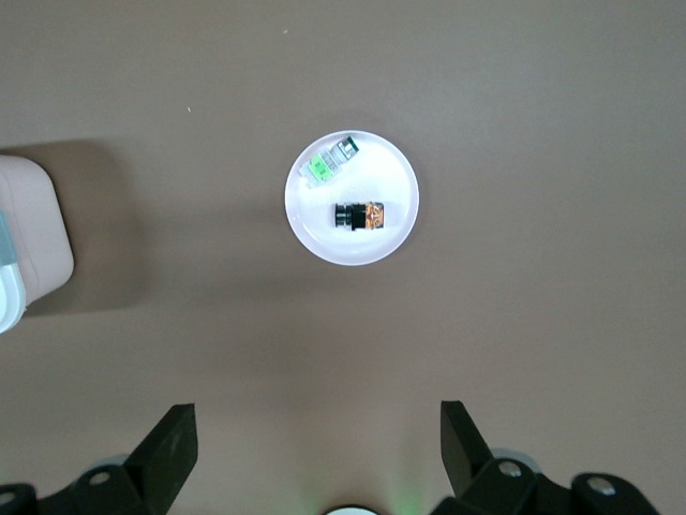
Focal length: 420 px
* **the plate at pixel 398,238 distance from lens:** 587 mm
* **the switch at pixel 358,216 distance from lens:** 571 mm
* **the spot at pixel 584,157 distance from lens:** 558 mm
